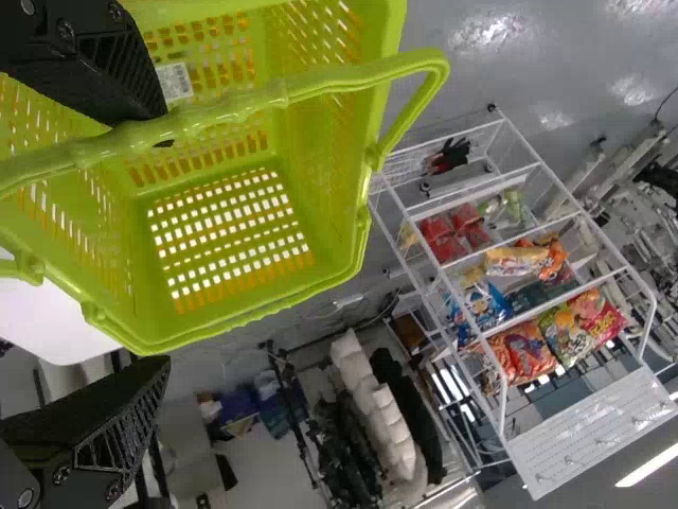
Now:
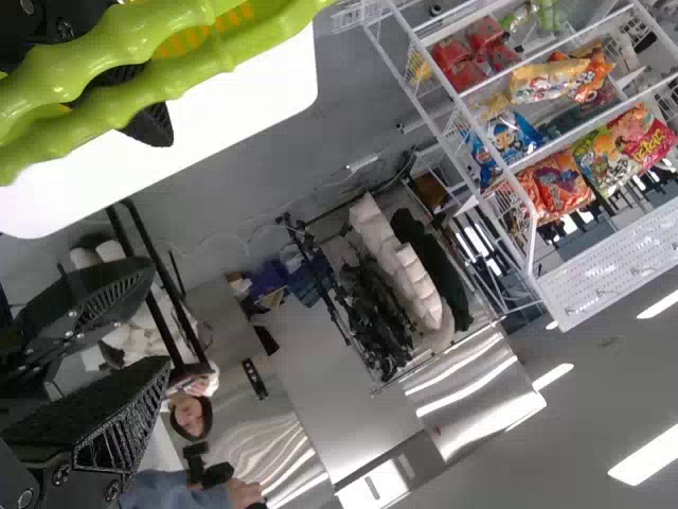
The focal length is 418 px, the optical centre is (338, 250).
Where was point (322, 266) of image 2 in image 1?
[296, 396]
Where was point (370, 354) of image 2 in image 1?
[337, 502]
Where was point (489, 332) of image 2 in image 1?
[463, 487]
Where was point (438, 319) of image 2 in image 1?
[410, 468]
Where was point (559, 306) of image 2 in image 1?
[530, 473]
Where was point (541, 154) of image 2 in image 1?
[511, 323]
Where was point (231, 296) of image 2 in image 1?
[198, 418]
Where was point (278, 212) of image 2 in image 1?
[262, 338]
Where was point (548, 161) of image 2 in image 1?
[517, 329]
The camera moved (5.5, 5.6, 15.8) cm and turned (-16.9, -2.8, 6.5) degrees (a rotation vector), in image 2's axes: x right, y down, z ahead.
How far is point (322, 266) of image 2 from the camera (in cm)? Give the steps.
Match in image 1: (296, 396)
Lens distortion: small
With the camera's turn undone = (296, 396) rotated by (16.9, 2.8, -6.5) degrees = (327, 270)
Disparity in x = 327 − 322 = 5 px, too small to triangulate
Depth by eye ≈ 361.0 cm
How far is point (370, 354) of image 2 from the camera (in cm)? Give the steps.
Match in image 1: (337, 502)
Lens distortion: small
With the camera's turn undone = (337, 502) rotated by (16.9, 2.8, -6.5) degrees = (375, 354)
Disparity in x = 375 − 370 = 5 px, too small to triangulate
Depth by eye ≈ 317.4 cm
